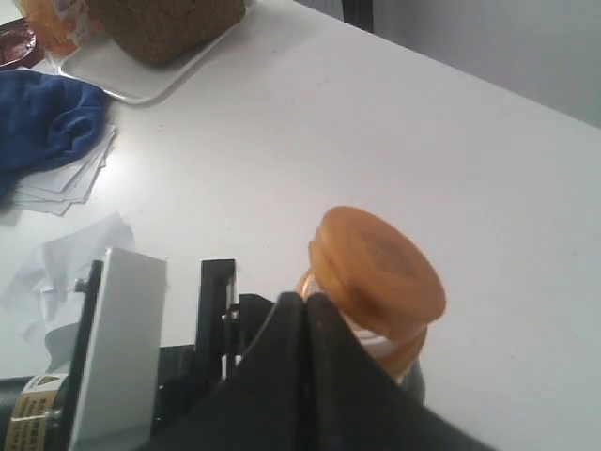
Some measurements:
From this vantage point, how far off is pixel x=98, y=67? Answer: I'd say 59.8 cm.
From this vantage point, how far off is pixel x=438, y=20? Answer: I'd say 104.0 cm.
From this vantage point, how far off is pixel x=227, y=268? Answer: I'd say 25.9 cm.
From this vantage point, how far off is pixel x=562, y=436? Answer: I'd say 30.5 cm.
